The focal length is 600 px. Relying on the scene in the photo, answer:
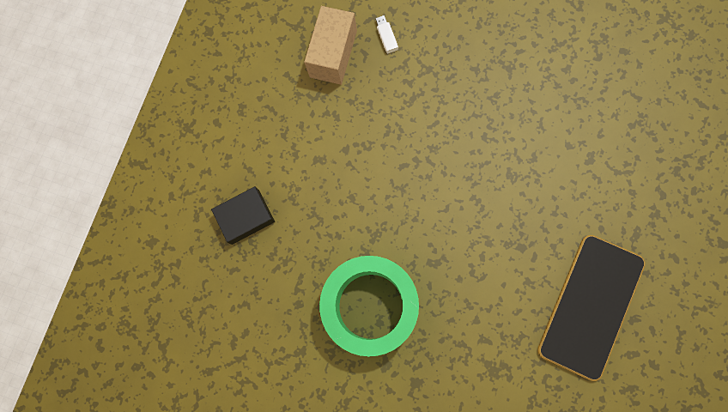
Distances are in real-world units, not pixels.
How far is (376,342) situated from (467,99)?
326 millimetres

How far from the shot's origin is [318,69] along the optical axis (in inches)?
29.38

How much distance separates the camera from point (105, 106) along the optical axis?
5.741 ft

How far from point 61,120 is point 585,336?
1598 mm

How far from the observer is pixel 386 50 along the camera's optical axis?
77.6 cm

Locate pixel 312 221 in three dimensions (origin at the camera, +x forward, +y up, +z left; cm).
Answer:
(74.7, -1.9, 6.3)

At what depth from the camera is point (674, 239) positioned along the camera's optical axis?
71.8 centimetres

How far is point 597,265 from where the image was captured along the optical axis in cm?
70.9

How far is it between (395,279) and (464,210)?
13.1cm

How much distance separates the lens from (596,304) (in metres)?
0.701

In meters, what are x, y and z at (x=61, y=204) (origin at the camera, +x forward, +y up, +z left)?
(1.700, 0.004, 0.854)

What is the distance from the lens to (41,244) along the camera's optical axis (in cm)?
168.1

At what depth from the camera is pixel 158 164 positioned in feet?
2.535

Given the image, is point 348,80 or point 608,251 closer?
point 608,251

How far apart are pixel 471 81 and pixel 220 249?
38.1cm

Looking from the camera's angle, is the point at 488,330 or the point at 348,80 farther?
the point at 348,80

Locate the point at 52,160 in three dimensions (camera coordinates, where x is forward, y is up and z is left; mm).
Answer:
(1727, 129, 891)

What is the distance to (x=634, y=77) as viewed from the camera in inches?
29.88

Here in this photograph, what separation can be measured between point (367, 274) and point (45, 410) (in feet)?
1.373

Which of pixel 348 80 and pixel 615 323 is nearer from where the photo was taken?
pixel 615 323

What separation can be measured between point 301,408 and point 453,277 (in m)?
0.236
